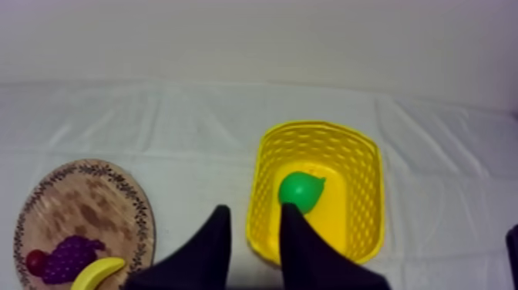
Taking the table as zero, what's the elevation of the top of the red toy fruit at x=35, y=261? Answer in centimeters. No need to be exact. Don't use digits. four centimetres
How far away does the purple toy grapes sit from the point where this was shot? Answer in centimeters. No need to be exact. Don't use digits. thirty-seven centimetres
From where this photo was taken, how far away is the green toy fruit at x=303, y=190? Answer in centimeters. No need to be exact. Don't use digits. forty-four centimetres
